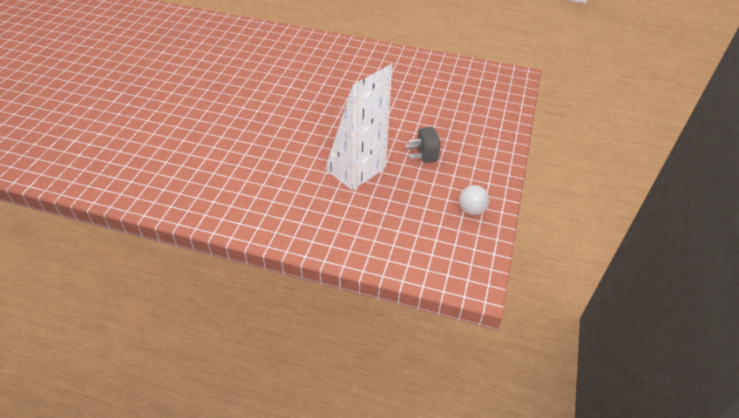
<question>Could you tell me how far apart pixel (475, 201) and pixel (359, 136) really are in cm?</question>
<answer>17.4 cm</answer>
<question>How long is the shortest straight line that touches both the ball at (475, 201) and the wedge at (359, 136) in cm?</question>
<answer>12.3 cm</answer>
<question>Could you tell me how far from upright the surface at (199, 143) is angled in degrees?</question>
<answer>90°</answer>
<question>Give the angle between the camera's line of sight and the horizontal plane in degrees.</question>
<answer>47°</answer>
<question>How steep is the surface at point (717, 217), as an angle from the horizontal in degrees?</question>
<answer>90°</answer>
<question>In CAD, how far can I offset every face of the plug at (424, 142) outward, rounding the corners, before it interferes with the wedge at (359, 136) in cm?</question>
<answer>3.6 cm</answer>
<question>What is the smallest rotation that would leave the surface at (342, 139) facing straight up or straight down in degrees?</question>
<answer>90°</answer>
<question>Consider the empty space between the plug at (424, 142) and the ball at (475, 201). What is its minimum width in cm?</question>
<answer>7.9 cm</answer>
